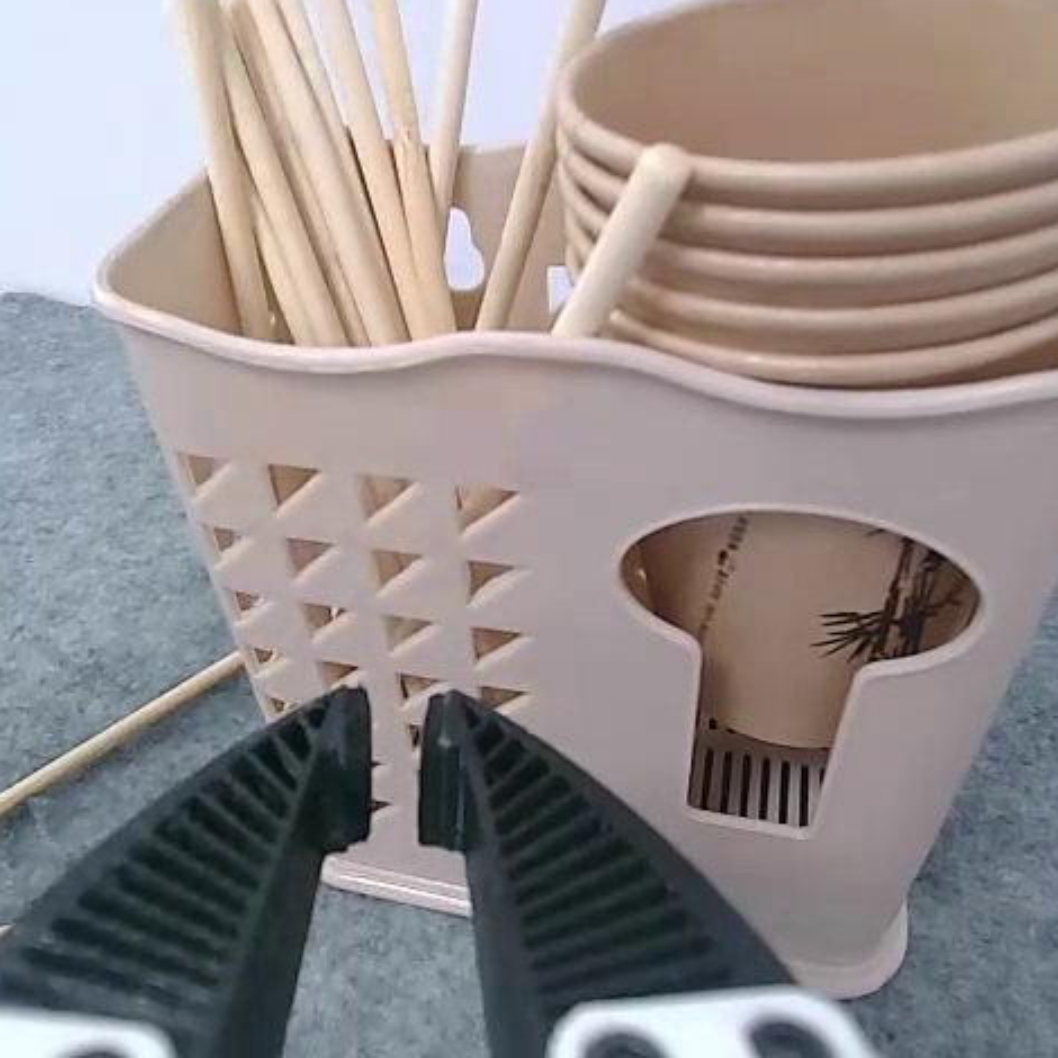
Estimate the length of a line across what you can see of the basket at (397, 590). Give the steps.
True size ≈ 13.6 cm
Edge pixels: (193, 523), (1026, 644)
Size in the image = √((1026 - 193)² + (644 - 523)²) = 842 px
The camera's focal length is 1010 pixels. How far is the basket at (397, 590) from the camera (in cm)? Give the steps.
Distance = focal length × true size / size in the image = 1010 × 13.6 / 842 = 16.3 cm
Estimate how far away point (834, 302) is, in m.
0.117
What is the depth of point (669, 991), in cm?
8.2
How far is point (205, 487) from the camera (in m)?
0.173
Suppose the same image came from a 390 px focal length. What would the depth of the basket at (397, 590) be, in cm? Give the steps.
Distance = focal length × true size / size in the image = 390 × 13.6 / 842 = 6.3 cm
